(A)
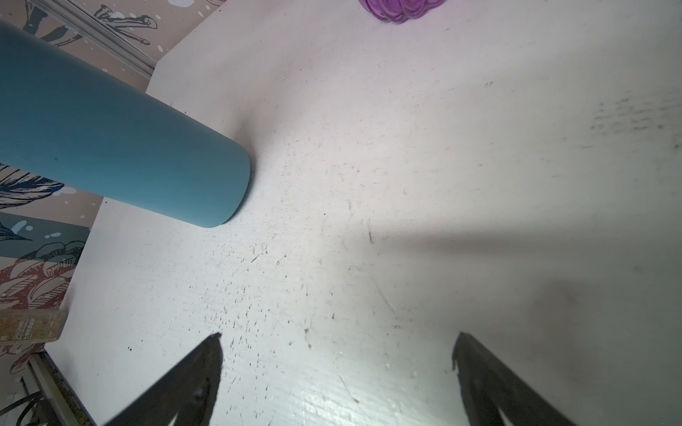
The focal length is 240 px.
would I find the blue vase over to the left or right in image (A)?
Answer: Left
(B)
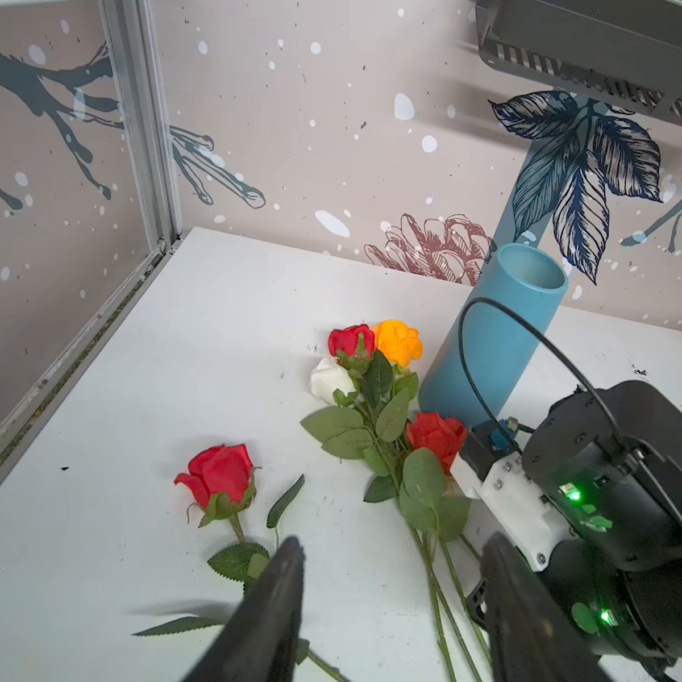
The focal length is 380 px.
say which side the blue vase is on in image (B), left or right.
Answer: Right
